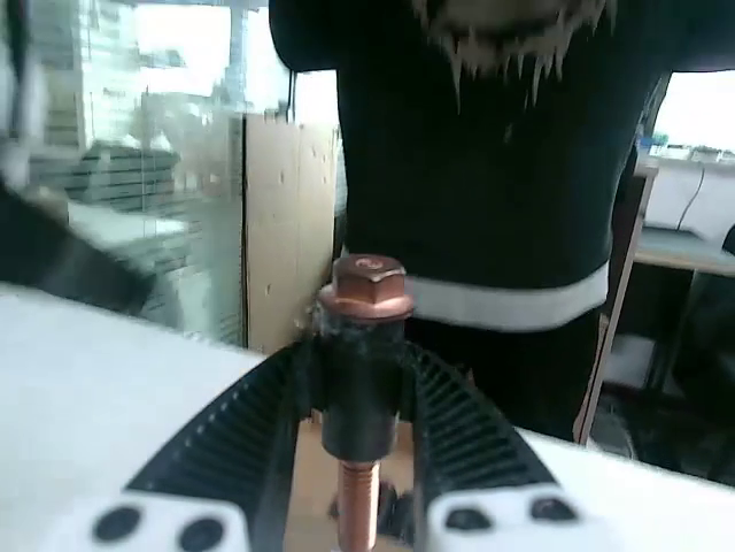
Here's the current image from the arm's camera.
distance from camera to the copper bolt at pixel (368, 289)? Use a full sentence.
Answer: The depth of the copper bolt at pixel (368, 289) is 12.0 cm.
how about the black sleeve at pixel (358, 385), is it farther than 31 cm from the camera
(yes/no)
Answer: no
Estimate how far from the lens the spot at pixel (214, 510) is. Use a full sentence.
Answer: From the lens, the spot at pixel (214, 510) is about 7.6 cm away.
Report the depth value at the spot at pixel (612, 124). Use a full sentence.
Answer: Along the camera's viewing axis, the spot at pixel (612, 124) is 46.6 cm out.
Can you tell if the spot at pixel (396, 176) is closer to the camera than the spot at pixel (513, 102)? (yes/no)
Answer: no
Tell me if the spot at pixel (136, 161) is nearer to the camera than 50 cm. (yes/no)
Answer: no
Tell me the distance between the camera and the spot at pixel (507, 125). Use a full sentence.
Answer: Measured from the camera, the spot at pixel (507, 125) is 47.5 cm away.
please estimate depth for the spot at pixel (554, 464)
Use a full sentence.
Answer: By my estimate, the spot at pixel (554, 464) is 44.4 cm from the camera.
